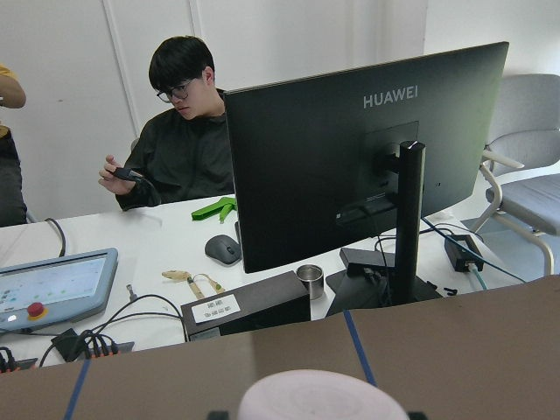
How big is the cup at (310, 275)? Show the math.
Physical size ≈ 6.8 cm
Edges: (304, 264), (321, 294)
Apparent size = √((321 - 304)² + (294 - 264)²) = 34 px
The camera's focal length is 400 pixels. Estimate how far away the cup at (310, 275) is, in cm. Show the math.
Depth = focal length × physical size / apparent size = 400 × 6.8 / 34 = 80.0 cm
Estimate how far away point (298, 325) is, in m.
0.626
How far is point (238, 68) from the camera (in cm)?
226.5
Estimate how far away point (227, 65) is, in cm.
224.8
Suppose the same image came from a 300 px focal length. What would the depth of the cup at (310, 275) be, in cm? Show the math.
Depth = focal length × physical size / apparent size = 300 × 6.8 / 34 = 60.0 cm
